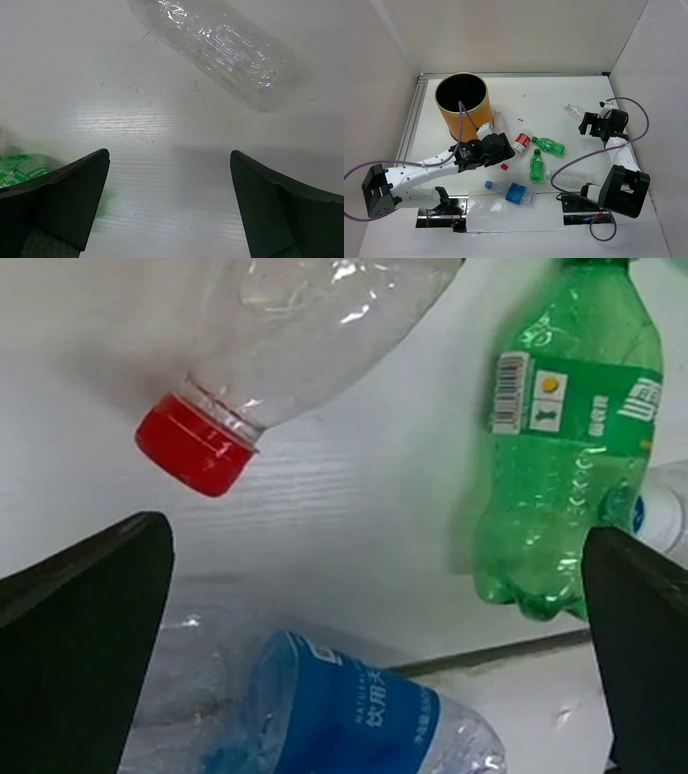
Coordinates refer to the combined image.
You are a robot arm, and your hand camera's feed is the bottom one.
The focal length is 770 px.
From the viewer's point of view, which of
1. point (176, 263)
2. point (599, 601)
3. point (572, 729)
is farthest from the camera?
point (572, 729)

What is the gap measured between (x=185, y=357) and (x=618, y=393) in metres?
0.15

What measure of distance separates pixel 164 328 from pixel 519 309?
14.0cm

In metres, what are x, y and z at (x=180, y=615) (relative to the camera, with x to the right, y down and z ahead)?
(-0.058, 0.035, 0.282)

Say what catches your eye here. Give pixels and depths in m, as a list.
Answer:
- blue-label bottle (336, 757): 0.269 m
- red cap (195, 443): 0.216 m

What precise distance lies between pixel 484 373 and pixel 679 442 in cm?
13.1

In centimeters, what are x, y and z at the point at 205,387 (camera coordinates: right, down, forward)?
(-3.9, -3.6, 21.7)

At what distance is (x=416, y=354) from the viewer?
0.28 metres

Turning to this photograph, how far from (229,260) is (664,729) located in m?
0.17

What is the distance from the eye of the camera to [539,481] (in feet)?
0.90

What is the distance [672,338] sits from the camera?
341 millimetres

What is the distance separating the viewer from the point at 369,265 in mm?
205

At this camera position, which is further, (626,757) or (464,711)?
(464,711)

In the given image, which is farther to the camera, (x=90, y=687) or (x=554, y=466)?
(x=554, y=466)

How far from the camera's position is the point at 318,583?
303 mm

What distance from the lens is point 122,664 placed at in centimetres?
13.3

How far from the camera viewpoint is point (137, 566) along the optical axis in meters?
0.14

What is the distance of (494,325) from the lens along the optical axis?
29.5 centimetres
